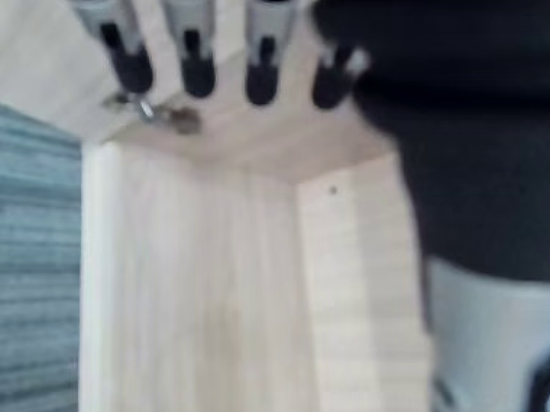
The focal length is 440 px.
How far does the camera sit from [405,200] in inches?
23.81

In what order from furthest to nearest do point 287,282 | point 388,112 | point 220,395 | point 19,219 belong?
1. point 287,282
2. point 220,395
3. point 19,219
4. point 388,112

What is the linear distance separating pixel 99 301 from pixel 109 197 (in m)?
0.116

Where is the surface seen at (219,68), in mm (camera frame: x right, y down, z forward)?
(-48, -118, 368)

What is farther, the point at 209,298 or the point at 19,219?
the point at 209,298

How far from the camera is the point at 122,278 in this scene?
0.471 m

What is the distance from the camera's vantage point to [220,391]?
535 mm

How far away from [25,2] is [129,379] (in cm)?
36.2

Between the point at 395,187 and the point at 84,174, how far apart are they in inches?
16.17

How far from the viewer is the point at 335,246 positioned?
2.202 ft

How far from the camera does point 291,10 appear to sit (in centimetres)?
9.8

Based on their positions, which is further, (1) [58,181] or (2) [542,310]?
(1) [58,181]

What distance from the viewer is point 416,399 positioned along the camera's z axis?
0.571m

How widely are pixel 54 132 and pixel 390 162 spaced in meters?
0.443

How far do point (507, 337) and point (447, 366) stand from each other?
0.056 feet

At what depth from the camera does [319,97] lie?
127 millimetres

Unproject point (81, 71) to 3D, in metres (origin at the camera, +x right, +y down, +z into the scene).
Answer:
(-0.170, -0.119, 0.373)

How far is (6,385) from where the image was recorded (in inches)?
16.92

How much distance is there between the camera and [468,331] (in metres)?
0.079

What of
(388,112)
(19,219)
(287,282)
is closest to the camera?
(388,112)

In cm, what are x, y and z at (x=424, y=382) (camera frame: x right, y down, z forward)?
(18.7, 22.0, 56.6)

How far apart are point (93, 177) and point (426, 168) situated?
0.513 metres

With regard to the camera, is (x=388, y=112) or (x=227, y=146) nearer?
(x=388, y=112)
